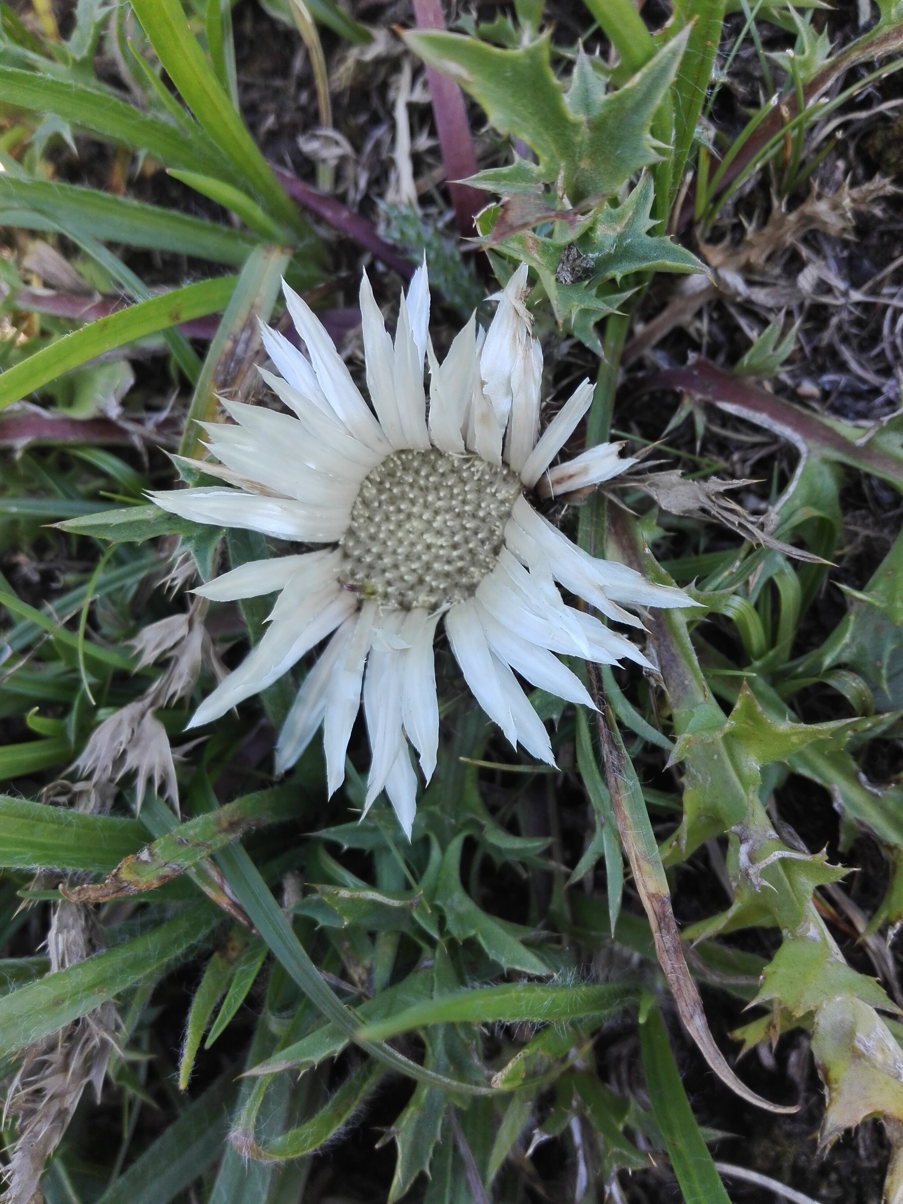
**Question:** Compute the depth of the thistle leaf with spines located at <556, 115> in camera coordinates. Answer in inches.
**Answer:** 6.6

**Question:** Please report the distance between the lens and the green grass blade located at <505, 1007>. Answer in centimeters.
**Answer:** 17.0

